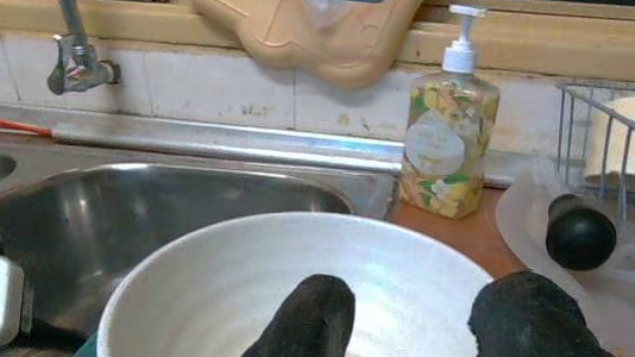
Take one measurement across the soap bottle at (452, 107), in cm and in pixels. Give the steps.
True span ~ 18.0 cm
Endpoints: (435, 212), (469, 7)
Span in pixels = sqrt((469 - 435)**2 + (212 - 7)**2) = 208 px
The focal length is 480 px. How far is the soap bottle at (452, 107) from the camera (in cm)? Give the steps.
Distance from the camera = focal length * true span / span in pixels = 480 * 18.0 / 208 = 41.5 cm
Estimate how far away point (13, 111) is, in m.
0.615
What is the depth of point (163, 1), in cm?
58.8
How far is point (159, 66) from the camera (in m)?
0.582
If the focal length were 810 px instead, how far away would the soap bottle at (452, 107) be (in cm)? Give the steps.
Distance from the camera = focal length * true span / span in pixels = 810 * 18.0 / 208 = 70.1 cm
